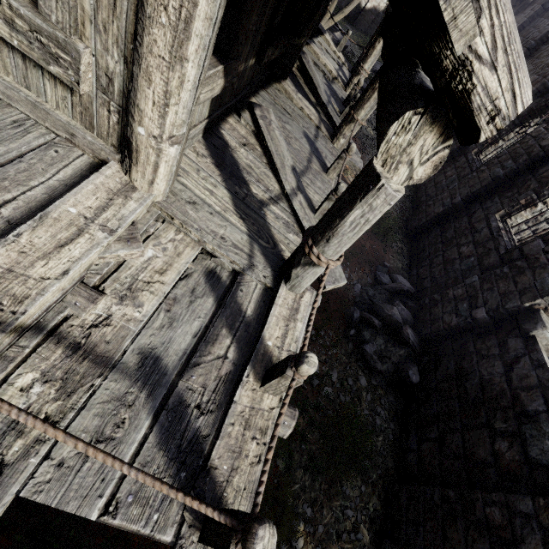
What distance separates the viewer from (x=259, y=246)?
3.56 m

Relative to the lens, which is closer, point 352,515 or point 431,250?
point 352,515

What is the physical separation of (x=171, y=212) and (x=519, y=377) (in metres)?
6.73

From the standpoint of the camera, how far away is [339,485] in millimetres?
5051

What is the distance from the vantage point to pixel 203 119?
3.66 metres

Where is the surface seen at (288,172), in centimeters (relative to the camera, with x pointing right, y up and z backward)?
(24, 170, -458)

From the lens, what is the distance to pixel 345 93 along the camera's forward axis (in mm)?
9094

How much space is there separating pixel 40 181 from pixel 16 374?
1580 mm

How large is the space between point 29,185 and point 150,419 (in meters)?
2.18

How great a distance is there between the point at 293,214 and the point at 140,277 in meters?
2.54

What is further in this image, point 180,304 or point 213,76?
point 213,76

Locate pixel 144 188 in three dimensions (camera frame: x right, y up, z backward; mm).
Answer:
(-1275, 846, -2693)

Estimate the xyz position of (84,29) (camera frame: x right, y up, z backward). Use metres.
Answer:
(-1.38, 1.77, -1.99)

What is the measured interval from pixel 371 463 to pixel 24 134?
7354mm

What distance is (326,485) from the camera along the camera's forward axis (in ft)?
16.1

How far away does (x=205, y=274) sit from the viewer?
3.11 m

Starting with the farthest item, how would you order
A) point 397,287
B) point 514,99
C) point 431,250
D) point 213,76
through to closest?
point 431,250
point 397,287
point 213,76
point 514,99

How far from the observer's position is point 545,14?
15.0 m

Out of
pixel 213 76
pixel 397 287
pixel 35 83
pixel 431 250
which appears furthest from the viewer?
pixel 431 250

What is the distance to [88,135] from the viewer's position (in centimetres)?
257

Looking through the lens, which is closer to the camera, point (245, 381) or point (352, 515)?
point (245, 381)

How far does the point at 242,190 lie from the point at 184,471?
3.24 meters

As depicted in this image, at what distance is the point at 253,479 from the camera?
2.27 metres
